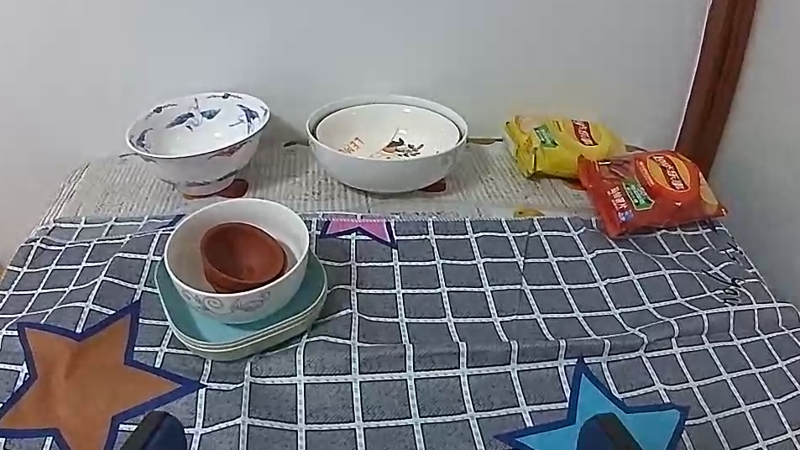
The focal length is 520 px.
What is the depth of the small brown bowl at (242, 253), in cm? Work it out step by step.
Physical size ≈ 7.3 cm
Opposite edges: (202, 261), (287, 251)
Size in pixels = √((287 − 202)² + (261 − 251)²) = 86 px
Distance from the camera = focal length × physical size ÷ size in pixels = 520 × 7.3 ÷ 86 = 44.1 cm
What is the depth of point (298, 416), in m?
0.377
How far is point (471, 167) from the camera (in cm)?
67.4
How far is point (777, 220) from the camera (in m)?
0.607
